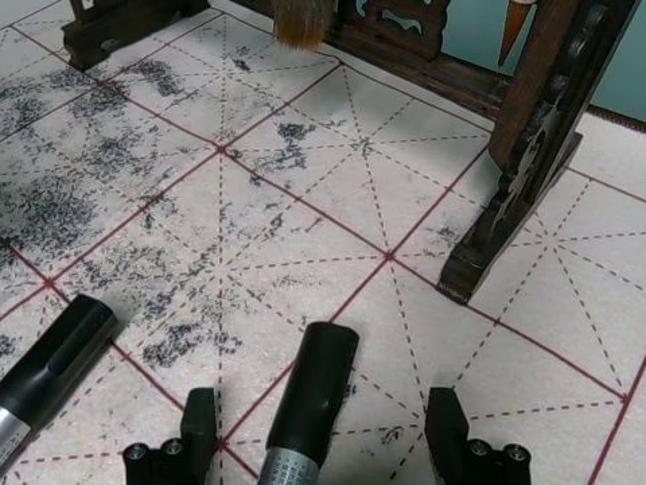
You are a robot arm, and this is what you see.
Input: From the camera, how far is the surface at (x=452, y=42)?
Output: 0.318 m from the camera.
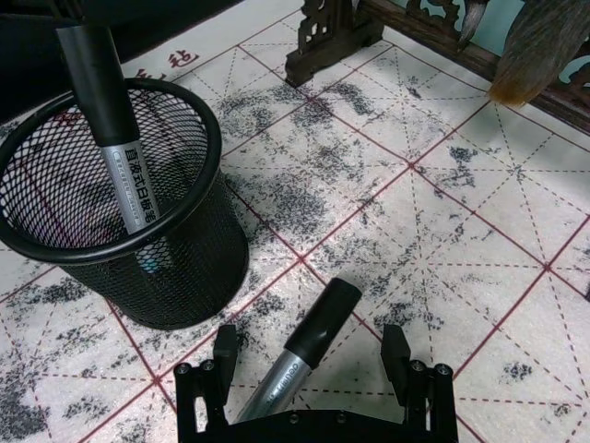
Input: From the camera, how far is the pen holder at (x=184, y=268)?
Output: 0.150 m from the camera.
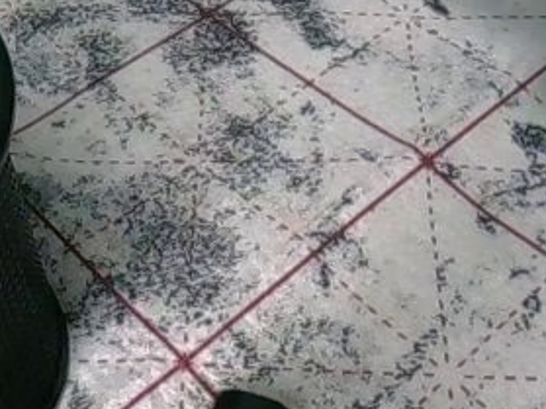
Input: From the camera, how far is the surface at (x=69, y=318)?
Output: 0.207 m from the camera.
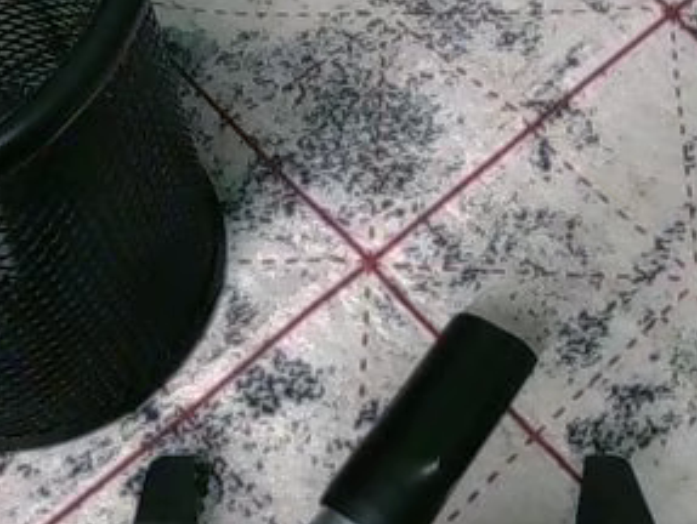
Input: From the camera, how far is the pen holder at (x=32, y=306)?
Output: 0.145 m from the camera.
